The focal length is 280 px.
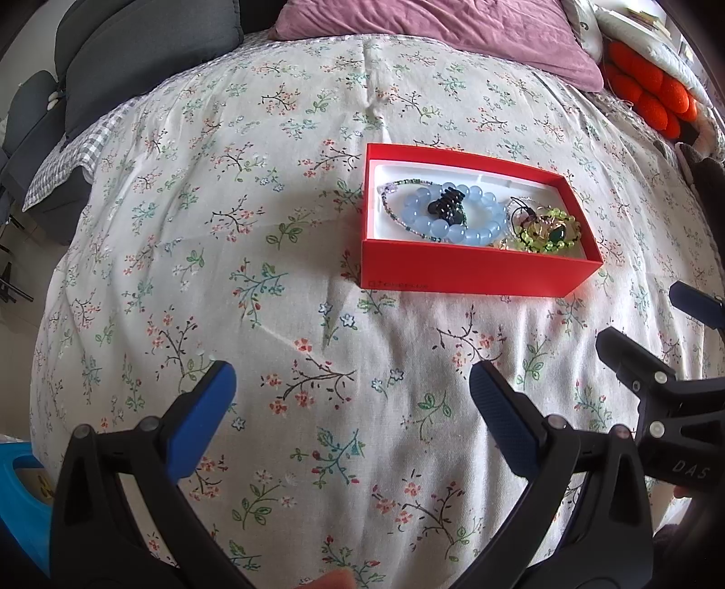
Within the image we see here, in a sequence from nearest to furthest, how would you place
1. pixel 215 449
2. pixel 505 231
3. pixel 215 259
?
pixel 215 449, pixel 505 231, pixel 215 259

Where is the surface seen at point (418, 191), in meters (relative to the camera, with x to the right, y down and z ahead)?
(0.047, -0.065, 0.183)

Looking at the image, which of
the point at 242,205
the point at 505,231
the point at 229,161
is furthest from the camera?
the point at 229,161

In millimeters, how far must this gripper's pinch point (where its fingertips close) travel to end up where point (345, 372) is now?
45

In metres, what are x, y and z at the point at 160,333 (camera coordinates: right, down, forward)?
(-0.152, 0.039, 0.183)

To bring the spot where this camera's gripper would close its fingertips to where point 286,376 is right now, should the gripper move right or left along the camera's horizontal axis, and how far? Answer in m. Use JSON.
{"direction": "left", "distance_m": 0.040}

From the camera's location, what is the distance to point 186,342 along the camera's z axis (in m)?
0.18

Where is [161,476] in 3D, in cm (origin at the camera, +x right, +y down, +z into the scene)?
(-4.4, 4.5, 4.2)

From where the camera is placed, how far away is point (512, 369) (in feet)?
0.54

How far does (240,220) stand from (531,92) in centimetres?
45.3

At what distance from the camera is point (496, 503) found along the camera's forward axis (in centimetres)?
11.9

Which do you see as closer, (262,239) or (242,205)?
(262,239)

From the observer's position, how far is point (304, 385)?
0.537ft

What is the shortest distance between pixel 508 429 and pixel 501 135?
1.089ft

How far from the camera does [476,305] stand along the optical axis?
0.611 ft

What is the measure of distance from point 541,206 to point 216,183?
304 mm

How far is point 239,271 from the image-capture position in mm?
202

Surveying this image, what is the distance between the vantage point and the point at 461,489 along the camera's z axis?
0.13 m

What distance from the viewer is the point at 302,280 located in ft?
0.64

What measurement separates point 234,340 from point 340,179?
0.16 metres

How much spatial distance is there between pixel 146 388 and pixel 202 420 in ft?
0.48

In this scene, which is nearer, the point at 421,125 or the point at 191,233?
the point at 191,233

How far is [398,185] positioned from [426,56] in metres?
0.31

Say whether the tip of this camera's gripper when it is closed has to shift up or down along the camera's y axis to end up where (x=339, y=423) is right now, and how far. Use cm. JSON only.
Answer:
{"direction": "down", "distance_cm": 4.9}

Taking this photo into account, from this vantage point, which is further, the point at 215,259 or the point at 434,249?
the point at 215,259

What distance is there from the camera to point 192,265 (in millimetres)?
209

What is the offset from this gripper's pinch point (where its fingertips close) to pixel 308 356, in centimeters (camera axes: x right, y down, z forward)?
(-2.7, 1.1, 4.1)
